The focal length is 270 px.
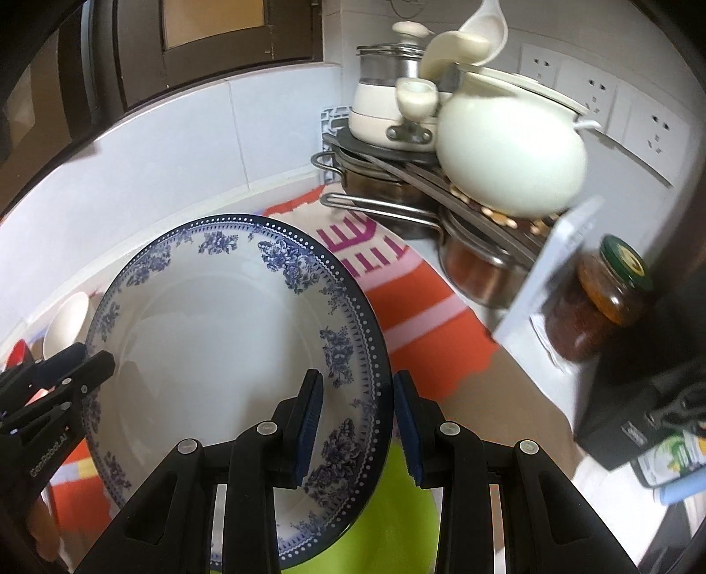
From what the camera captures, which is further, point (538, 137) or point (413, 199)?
point (413, 199)

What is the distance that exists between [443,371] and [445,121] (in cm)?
23.5

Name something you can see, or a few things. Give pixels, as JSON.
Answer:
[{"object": "green lid", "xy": [626, 262]}]

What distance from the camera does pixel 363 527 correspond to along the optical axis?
164 mm

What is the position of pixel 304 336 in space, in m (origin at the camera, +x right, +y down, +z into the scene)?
(-0.027, 0.017, 0.135)

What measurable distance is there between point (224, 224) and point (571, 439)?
366 mm

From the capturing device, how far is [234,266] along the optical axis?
0.500ft

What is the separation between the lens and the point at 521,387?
0.789ft

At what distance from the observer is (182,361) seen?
0.457ft

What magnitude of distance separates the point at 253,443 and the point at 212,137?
16.35 inches

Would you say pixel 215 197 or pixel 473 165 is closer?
pixel 473 165

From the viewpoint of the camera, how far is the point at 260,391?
131mm

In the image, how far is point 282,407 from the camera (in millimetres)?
88

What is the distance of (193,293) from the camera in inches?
5.93

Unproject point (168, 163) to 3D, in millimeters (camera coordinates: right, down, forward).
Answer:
(-280, -208, 291)

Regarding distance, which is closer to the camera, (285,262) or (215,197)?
(285,262)

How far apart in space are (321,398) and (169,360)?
108 mm

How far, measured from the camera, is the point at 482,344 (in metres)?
0.28
